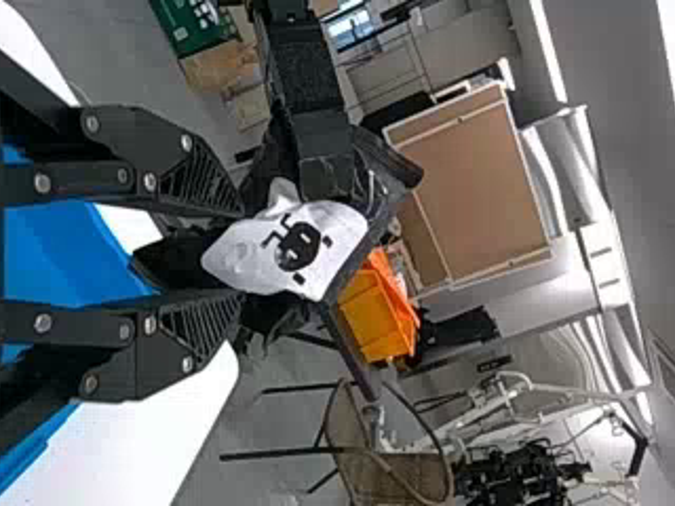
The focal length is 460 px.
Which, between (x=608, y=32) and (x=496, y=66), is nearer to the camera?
(x=608, y=32)

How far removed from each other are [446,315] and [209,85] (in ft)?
11.733

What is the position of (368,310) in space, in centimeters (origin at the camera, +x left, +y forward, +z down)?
(-9.8, 142.4, 18.0)

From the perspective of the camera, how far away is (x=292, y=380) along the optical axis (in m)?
2.608

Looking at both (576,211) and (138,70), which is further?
(576,211)

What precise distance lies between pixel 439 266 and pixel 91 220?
3441mm

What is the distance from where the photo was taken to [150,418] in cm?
57.7

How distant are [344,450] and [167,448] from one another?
1274 mm

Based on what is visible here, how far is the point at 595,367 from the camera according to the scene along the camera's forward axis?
4826mm

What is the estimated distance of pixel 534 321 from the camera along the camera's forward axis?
189.88 inches

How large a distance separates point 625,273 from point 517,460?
2.628 meters

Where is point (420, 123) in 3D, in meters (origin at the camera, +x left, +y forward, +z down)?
(-0.645, 3.471, -0.999)

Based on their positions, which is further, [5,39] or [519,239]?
[519,239]

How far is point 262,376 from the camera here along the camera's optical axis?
236.5 cm

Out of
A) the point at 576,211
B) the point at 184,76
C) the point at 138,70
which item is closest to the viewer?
the point at 138,70

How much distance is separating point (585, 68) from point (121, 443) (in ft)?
14.767

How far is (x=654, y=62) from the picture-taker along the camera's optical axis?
9.275 feet

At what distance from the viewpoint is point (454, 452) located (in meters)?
3.361

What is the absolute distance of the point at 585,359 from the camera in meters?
4.819

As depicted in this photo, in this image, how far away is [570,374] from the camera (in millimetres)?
4865

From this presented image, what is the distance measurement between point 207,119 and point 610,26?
3.004 m

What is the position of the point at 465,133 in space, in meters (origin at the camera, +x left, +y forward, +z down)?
(-0.988, 3.447, -0.921)

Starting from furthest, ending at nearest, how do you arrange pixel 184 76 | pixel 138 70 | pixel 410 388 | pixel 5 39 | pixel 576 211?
1. pixel 410 388
2. pixel 576 211
3. pixel 184 76
4. pixel 138 70
5. pixel 5 39
